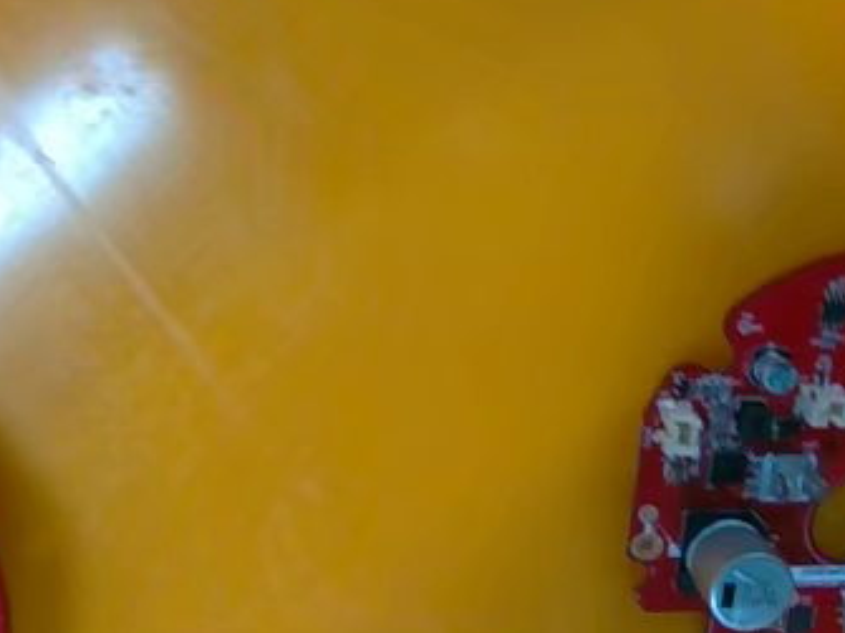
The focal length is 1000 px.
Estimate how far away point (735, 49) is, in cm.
17.9
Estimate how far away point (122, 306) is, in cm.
17.7
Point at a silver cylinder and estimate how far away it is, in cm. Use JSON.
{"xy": [737, 573], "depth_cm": 17.6}
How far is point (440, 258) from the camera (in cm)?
18.1
